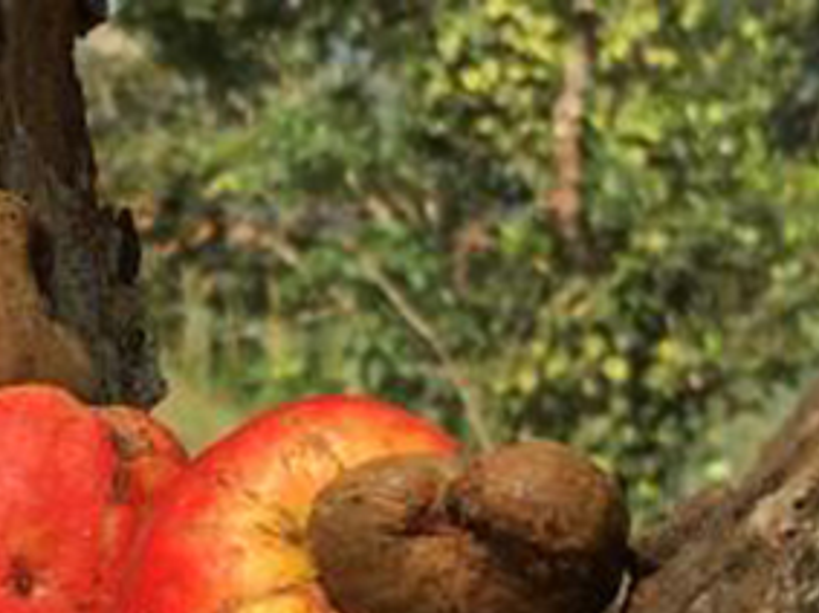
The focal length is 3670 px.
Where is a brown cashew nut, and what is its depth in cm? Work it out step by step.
Location: (473, 553)
Opposite edges: (313, 556), (626, 545)
Span in pixels = √((626 - 313)² + (556 - 545)²) = 313 px
Actual span ≈ 3.4 cm
Distance from the camera = focal length · actual span / span in pixels = 3670 · 3.4 / 313 = 39.9 cm
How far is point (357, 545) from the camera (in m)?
0.407
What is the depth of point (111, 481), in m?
0.437
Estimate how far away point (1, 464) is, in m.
0.435
